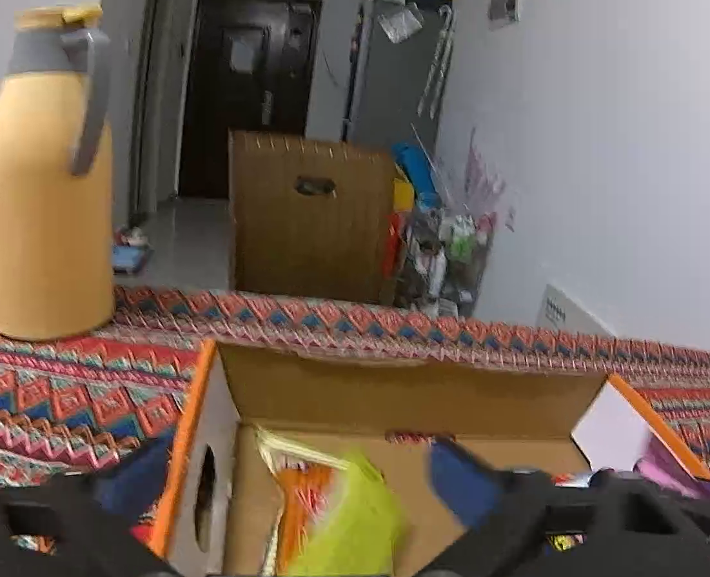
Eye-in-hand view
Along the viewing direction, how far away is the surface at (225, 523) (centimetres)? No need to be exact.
24 cm or so.
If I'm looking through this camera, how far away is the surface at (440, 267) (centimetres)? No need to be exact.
Close to 206 cm.
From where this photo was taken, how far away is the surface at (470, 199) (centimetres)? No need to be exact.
About 227 cm from the camera.
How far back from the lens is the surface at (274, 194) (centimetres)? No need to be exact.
I'd say 102 cm.
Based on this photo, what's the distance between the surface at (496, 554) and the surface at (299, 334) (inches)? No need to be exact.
It comes to 17 in.
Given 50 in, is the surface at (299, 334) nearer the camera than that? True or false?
true
